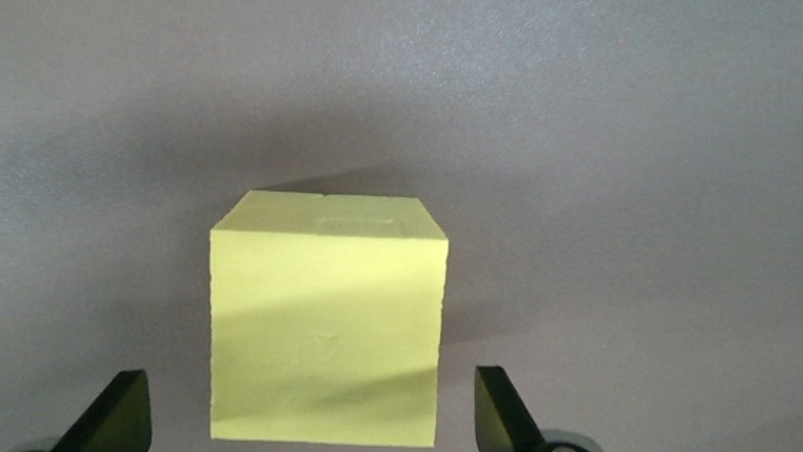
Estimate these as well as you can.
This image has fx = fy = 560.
fingertips to the yellow block: 4 centimetres
